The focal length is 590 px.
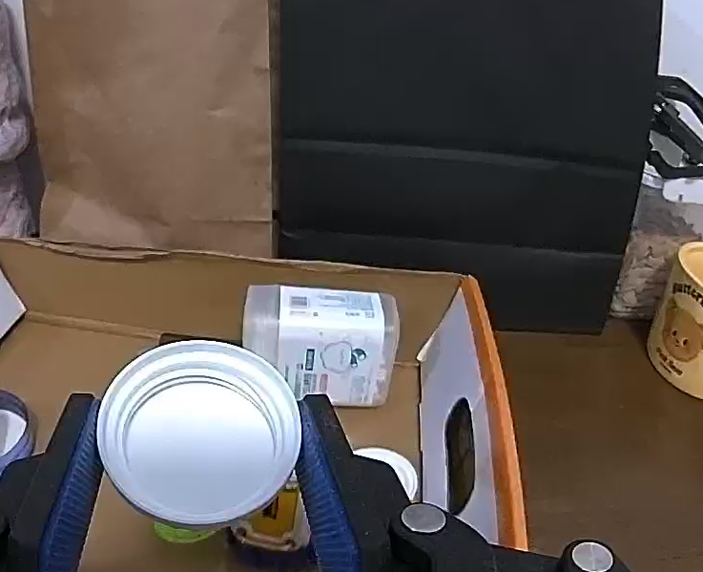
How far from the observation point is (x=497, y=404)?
246mm

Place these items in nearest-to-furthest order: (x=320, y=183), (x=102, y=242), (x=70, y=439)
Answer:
(x=70, y=439)
(x=320, y=183)
(x=102, y=242)

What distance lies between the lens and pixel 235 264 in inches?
13.43

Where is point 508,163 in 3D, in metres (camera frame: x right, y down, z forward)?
(0.104, -0.076, 0.366)

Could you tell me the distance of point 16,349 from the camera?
0.341 m

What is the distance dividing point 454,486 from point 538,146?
21.8cm

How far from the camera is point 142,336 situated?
369 millimetres

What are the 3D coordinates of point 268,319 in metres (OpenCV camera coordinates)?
(-0.042, 0.017, 0.298)

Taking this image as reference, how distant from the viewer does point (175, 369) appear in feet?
0.376

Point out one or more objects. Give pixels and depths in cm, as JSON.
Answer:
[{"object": "white lid", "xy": [199, 434], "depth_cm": 10.7}]

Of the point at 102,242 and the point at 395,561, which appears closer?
the point at 395,561

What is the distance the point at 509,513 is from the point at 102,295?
28.6 cm

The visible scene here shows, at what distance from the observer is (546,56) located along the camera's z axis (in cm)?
33.1

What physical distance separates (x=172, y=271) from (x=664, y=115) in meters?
0.351

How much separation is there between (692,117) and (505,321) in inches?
9.12

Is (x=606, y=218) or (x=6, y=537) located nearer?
(x=6, y=537)

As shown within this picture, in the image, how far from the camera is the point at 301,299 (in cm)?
30.8

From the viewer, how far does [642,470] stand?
307 millimetres
